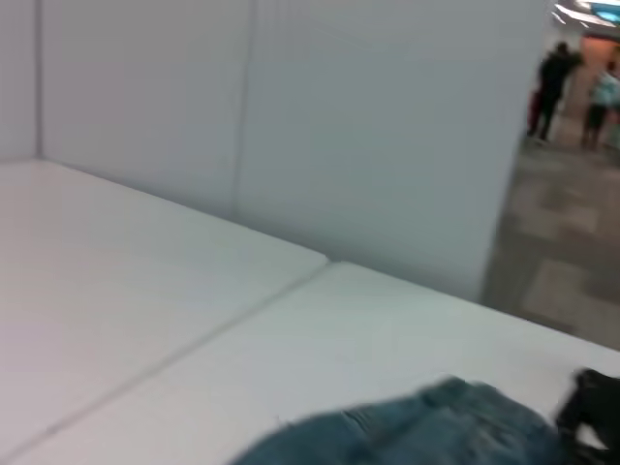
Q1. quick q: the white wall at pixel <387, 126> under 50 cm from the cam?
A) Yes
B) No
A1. B

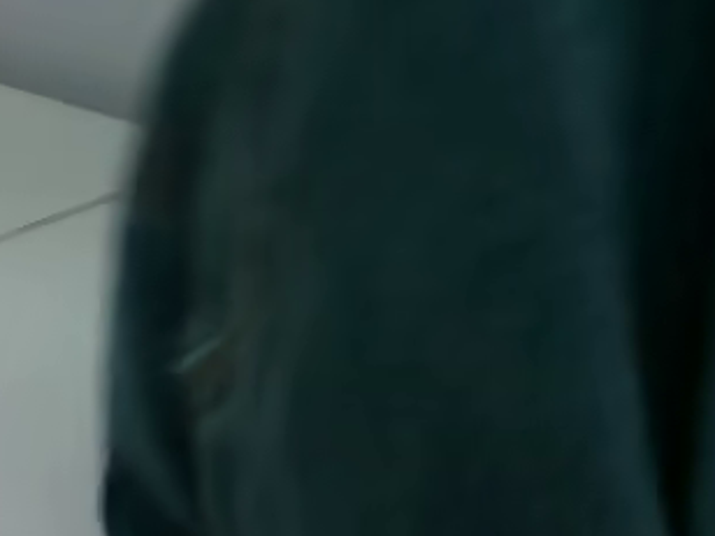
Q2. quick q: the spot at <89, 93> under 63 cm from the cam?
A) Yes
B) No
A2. B

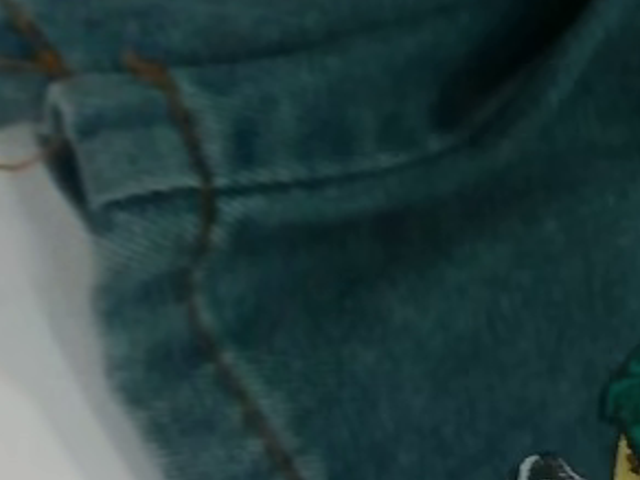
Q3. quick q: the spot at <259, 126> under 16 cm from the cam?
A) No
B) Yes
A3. A

